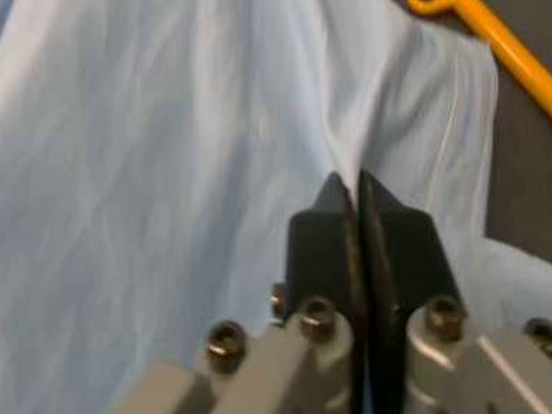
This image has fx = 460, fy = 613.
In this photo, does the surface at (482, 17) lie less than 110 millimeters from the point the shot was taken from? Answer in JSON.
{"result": false}

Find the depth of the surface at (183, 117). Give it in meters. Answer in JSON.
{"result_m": 0.164}

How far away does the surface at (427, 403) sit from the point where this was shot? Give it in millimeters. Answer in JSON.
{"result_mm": 88}

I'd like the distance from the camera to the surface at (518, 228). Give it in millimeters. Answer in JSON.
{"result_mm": 198}

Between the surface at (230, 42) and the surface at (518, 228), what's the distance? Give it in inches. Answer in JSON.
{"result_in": 5.5}

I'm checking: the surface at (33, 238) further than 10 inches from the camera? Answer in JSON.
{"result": false}

